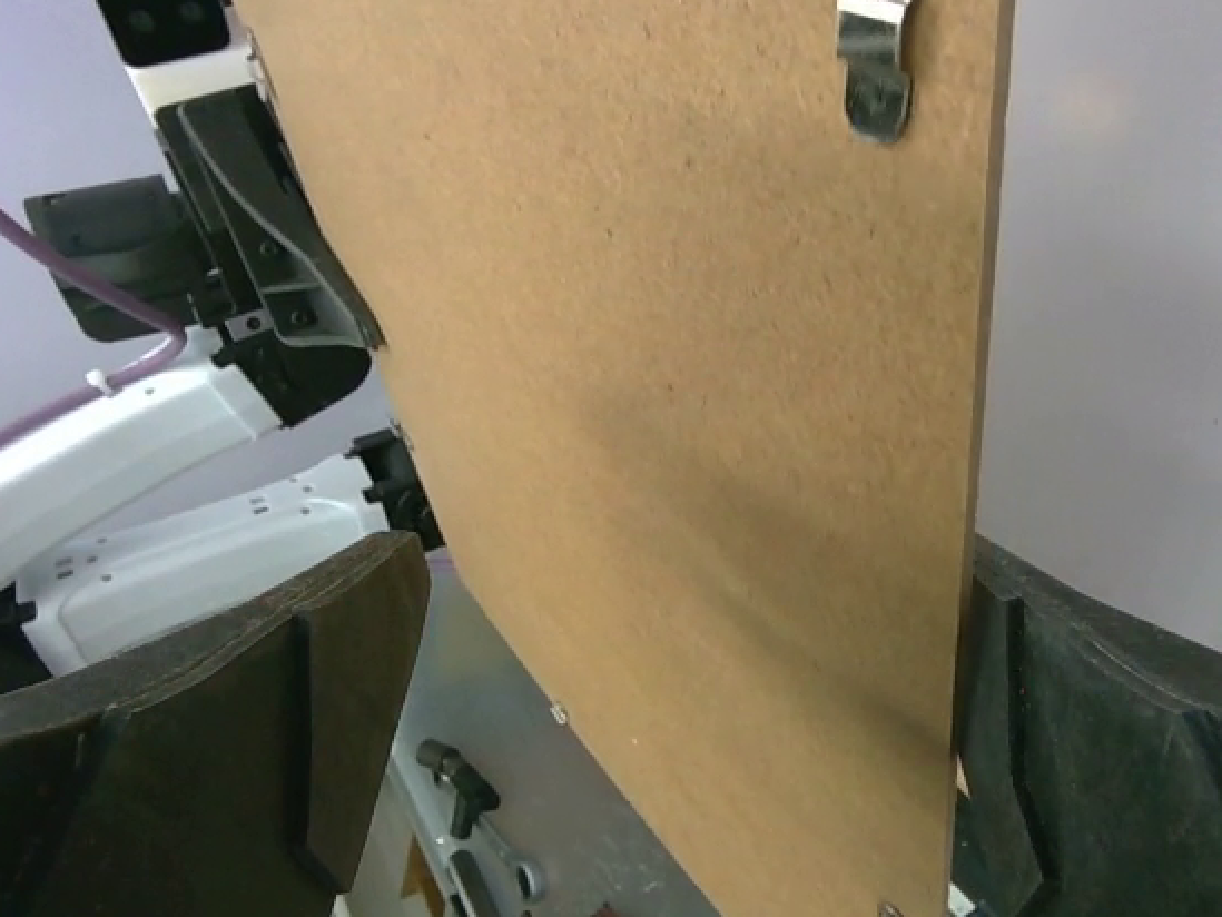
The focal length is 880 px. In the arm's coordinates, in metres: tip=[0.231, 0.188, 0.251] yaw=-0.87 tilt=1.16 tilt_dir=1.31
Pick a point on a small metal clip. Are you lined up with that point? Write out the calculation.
Small metal clip: pixel (866, 54)
Spot straight below the gripper: (731, 540)
Offset right in the image ≈ 0.061 m
Offset up in the image ≈ 0.058 m
Image right, in the arm's axes = (cos(yaw), sin(yaw)) = (cos(-0.87), sin(-0.87)) = (0.645, -0.764)
Image up, in the arm's axes = (-sin(yaw), cos(yaw)) = (0.764, 0.645)
Move = offset right * image right + offset up * image up = 0.061 * (0.645, -0.764) + 0.058 * (0.764, 0.645) = (0.084, -0.009) m
Goal = tip + move = (0.231, 0.188) + (0.084, -0.009) = (0.315, 0.179) m
Distance to move = sqrt(0.084^2 + (-0.009)^2) = 0.084 m
Lined up (within 0.02 m)? 0.084 >= 0.02, so no
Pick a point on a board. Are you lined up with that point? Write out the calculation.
Board: pixel (684, 314)
Spot straight below the gripper: (731, 540)
Offset right in the image ≈ 0.009 m, after correcting for the viewing angle (in raw pixels, the point is left of the landing spot)
Offset up in the image ≈ 0.038 m
Image right, in the arm's axes = (cos(yaw), sin(yaw)) = (cos(-0.87), sin(-0.87)) = (0.645, -0.764)
Image up, in the arm's axes = (-sin(yaw), cos(yaw)) = (0.764, 0.645)
Move = offset right * image right + offset up * image up = 0.009 * (0.645, -0.764) + 0.038 * (0.764, 0.645) = (0.035, 0.018) m
Goal = tip + move = (0.231, 0.188) + (0.035, 0.018) = (0.266, 0.206) m
Distance to move = sqrt(0.035^2 + 0.018^2) = 0.039 m
Lined up (within 0.02 m)? 0.039 >= 0.02, so no
